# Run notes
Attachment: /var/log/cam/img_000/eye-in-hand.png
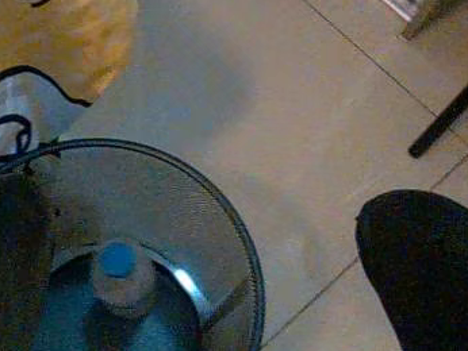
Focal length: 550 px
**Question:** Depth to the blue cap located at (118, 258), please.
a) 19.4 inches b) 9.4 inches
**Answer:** a) 19.4 inches

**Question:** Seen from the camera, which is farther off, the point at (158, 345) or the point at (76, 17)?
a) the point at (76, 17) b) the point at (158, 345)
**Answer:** b) the point at (158, 345)

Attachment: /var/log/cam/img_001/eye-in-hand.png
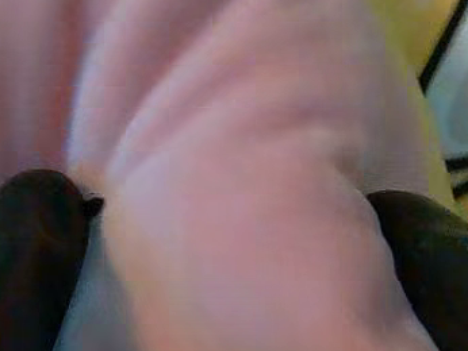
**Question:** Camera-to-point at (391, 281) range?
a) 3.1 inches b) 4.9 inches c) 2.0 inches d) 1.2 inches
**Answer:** a) 3.1 inches

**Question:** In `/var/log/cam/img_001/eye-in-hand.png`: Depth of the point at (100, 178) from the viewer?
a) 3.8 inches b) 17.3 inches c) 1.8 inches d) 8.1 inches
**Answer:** a) 3.8 inches

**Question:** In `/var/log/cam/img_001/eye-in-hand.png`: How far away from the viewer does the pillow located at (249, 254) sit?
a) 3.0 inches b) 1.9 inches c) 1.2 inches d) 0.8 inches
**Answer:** a) 3.0 inches

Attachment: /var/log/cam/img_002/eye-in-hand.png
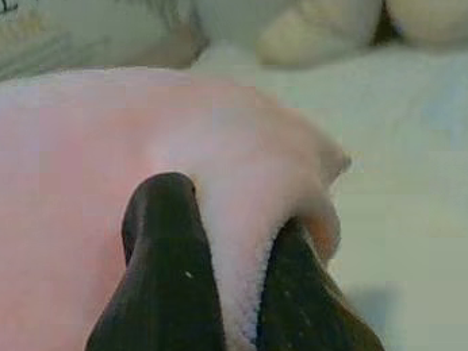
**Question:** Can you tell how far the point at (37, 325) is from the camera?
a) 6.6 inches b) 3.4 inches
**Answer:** b) 3.4 inches

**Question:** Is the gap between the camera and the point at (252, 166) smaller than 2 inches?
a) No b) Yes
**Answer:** a) No

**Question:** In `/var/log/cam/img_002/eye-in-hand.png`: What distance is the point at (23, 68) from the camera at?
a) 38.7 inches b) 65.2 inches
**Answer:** a) 38.7 inches

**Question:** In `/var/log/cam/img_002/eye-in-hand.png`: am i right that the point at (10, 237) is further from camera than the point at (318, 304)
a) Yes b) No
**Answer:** a) Yes

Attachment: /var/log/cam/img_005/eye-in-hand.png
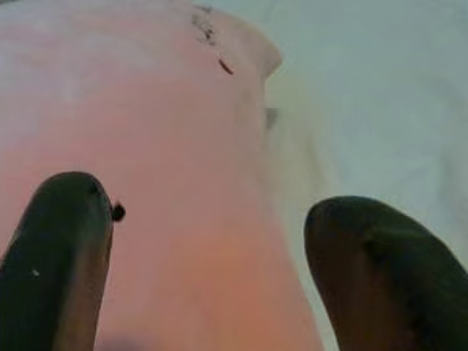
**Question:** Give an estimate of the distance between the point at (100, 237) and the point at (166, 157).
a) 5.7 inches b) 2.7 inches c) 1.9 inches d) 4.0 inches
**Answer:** d) 4.0 inches

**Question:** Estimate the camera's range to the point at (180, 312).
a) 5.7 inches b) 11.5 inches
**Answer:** a) 5.7 inches

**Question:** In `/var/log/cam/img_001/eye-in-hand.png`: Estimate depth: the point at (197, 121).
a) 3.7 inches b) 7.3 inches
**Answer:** a) 3.7 inches

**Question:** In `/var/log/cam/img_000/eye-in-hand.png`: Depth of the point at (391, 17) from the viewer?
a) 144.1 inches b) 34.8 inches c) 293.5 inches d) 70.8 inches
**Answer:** b) 34.8 inches

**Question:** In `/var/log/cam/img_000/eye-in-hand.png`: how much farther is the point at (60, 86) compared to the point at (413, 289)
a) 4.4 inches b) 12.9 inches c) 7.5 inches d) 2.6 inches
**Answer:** b) 12.9 inches

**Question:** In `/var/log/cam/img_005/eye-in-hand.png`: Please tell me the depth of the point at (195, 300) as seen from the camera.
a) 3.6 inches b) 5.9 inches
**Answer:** b) 5.9 inches

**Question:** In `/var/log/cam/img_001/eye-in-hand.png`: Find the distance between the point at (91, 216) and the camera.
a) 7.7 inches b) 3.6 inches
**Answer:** b) 3.6 inches

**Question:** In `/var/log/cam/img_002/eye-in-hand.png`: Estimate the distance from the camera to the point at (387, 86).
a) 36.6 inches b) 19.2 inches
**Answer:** a) 36.6 inches

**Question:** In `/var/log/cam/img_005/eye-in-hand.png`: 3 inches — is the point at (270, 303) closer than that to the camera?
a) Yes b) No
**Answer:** b) No

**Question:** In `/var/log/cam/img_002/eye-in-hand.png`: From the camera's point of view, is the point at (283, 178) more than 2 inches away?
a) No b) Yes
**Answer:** b) Yes

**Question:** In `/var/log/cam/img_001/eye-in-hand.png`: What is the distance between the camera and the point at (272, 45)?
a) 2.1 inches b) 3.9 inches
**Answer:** b) 3.9 inches

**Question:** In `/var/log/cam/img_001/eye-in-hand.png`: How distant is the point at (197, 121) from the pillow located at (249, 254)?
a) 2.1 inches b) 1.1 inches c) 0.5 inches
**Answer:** b) 1.1 inches

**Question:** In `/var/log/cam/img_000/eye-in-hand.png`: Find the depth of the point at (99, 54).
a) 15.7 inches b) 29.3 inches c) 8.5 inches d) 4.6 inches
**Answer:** a) 15.7 inches

